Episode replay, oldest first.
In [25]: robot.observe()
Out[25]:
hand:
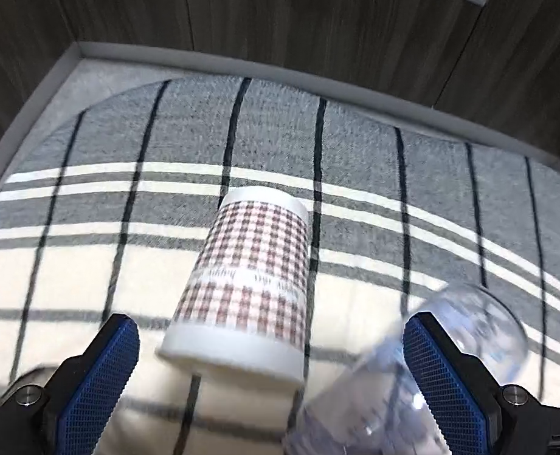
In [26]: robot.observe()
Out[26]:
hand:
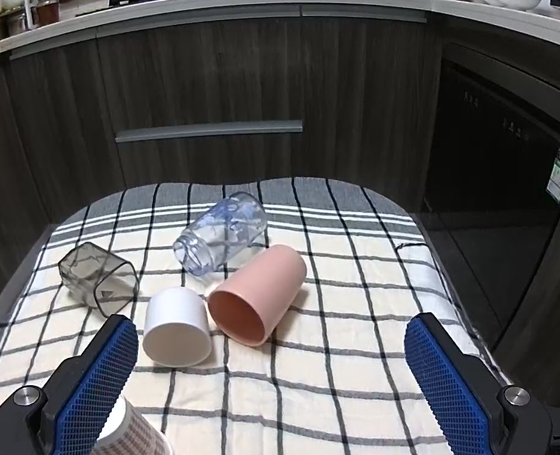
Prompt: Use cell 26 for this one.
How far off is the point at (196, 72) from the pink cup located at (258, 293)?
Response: 33.1 in

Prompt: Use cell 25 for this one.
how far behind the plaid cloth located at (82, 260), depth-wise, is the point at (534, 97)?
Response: 17.4 in

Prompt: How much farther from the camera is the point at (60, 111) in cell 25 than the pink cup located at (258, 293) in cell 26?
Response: 19.7 in

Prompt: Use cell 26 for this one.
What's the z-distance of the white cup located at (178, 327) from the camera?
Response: 13.3 in

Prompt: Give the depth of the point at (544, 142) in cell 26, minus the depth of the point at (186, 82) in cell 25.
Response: 9.8 in

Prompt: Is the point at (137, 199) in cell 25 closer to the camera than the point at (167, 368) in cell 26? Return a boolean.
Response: True

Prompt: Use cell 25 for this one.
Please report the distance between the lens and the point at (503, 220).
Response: 10.0 in

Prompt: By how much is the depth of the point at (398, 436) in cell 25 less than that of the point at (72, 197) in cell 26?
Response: 43.0 in

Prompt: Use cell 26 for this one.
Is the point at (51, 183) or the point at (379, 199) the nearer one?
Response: The point at (379, 199)

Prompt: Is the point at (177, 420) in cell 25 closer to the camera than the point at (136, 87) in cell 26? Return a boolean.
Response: True

